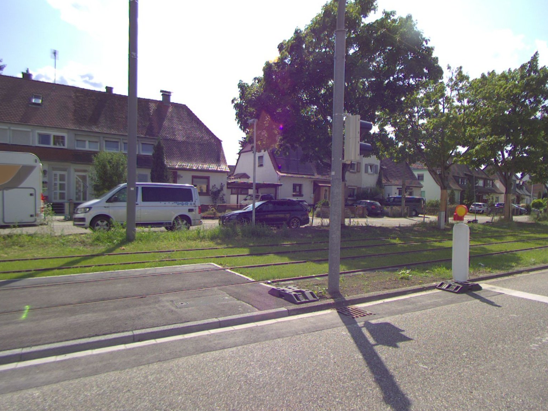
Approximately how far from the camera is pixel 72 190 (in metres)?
24.4

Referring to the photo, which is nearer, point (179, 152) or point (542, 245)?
point (542, 245)

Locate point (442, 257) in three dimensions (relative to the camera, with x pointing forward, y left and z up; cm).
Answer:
(1013, -492, -145)

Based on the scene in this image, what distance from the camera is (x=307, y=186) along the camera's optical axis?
34.9m

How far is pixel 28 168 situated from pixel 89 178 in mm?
14088

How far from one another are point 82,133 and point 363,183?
92.6ft

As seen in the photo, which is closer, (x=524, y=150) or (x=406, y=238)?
(x=406, y=238)

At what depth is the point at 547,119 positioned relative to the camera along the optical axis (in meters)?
27.5

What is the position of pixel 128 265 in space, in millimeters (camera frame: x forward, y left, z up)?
(7770, 3231, -1274)

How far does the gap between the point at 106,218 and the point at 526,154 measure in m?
34.8

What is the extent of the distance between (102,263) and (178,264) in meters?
1.72

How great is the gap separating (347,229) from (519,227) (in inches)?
538

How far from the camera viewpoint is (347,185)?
3916cm

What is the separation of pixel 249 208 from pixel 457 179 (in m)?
50.6

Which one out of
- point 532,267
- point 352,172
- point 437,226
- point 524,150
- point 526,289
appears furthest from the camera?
point 352,172

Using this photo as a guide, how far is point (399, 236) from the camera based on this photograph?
601 inches

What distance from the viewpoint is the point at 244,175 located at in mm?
37161

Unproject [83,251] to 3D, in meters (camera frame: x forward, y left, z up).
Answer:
(9.51, 5.17, -1.19)

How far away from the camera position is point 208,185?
29.3 meters

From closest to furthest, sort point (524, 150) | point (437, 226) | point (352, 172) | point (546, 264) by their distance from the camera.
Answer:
point (546, 264) < point (437, 226) < point (524, 150) < point (352, 172)

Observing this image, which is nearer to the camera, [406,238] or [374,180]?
[406,238]

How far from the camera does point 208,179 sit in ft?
95.9

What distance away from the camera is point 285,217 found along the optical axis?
17.2 m
